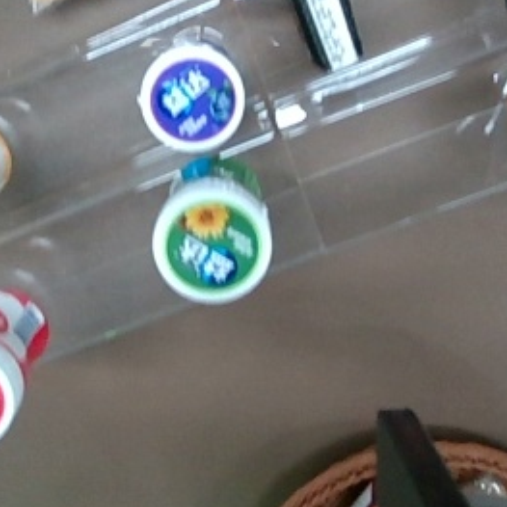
Not the length, the width: how wide is the blue-lidded bottle? Round it. Write numbers in words.
=> six centimetres
Could you estimate how far the green gum is from the camera? Round it. Write numbers in words.
=> thirty-four centimetres
What distance is the blue-lidded bottle from the camera at? Round it. Write numbers in words.
=> thirty-nine centimetres
